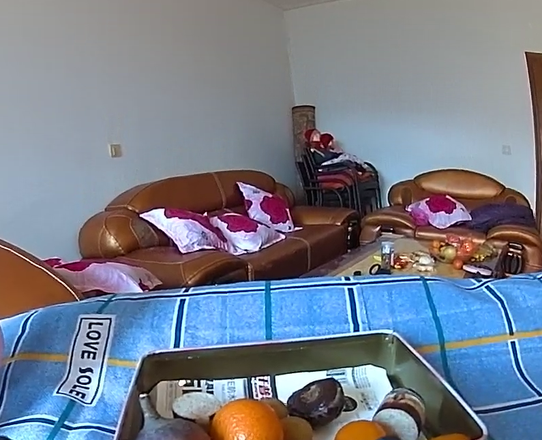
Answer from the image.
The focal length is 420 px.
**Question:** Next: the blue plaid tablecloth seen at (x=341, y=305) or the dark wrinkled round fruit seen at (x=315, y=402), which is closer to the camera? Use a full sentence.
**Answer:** Between the blue plaid tablecloth seen at (x=341, y=305) and the dark wrinkled round fruit seen at (x=315, y=402), the one closer to the camera is the dark wrinkled round fruit.

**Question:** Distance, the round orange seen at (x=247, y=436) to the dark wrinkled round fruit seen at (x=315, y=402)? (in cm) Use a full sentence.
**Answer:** The vector from the round orange seen at (x=247, y=436) to the dark wrinkled round fruit seen at (x=315, y=402) has a length of 6cm.

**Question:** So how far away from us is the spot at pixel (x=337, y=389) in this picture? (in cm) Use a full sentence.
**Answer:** From the lens, the spot at pixel (x=337, y=389) is about 26cm away.

